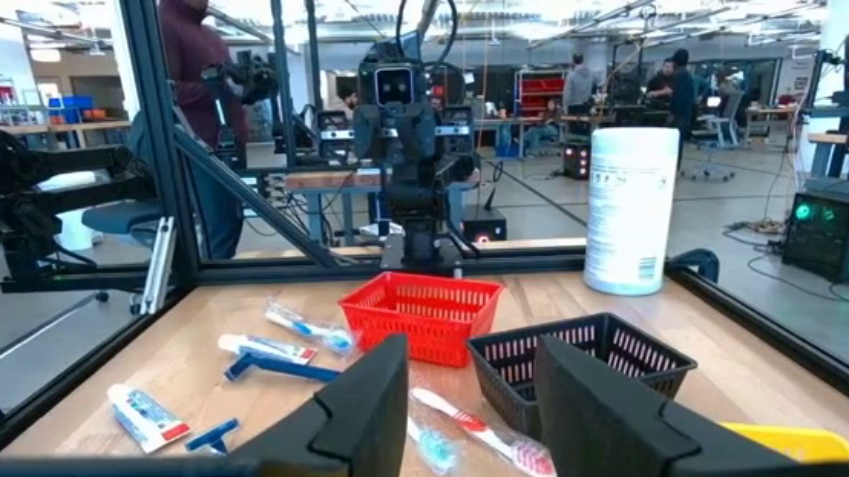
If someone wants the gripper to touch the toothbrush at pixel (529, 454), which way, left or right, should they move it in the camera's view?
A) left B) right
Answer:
B
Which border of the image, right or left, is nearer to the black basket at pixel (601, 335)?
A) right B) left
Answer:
A
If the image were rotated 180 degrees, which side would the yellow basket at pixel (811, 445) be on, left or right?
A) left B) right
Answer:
A
